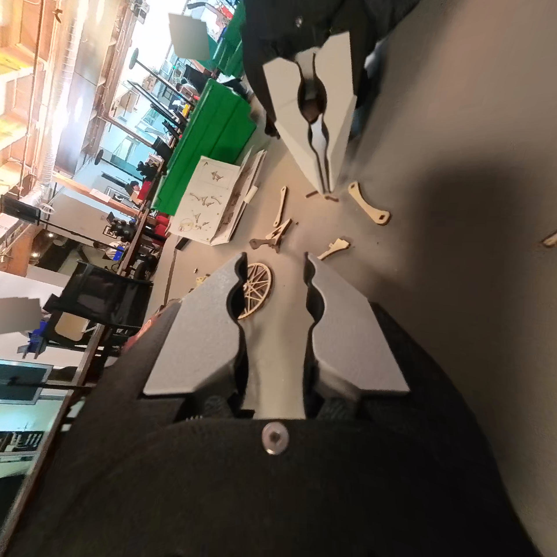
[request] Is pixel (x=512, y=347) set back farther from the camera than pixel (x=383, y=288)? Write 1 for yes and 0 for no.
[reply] 0
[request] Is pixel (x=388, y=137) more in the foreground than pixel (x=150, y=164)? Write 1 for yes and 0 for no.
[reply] 1
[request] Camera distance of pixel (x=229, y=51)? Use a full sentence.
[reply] In this image, the depth of pixel (x=229, y=51) is roughly 38.4 in.
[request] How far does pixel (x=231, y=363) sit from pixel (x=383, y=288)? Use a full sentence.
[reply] Taking depth into account, pixel (x=383, y=288) and pixel (x=231, y=363) are 4.1 in apart.
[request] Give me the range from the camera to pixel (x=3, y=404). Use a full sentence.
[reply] By my estimate, pixel (x=3, y=404) is 165.6 in from the camera.
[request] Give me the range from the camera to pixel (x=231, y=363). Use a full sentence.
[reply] Measured from the camera, pixel (x=231, y=363) is 2.8 in away.
